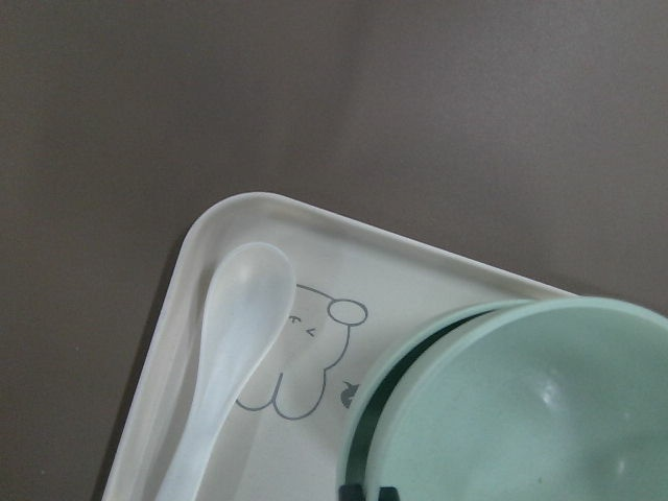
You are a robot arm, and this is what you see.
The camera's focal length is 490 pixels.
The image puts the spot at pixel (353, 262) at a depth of twenty-three centimetres.
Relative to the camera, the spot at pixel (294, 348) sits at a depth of twenty-three centimetres.
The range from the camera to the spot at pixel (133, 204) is twenty-two centimetres.
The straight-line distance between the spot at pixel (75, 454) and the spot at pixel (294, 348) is eleven centimetres.
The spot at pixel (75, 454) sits twenty-two centimetres from the camera.
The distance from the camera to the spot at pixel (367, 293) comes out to twenty-three centimetres.
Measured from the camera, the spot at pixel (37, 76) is twenty-one centimetres away.
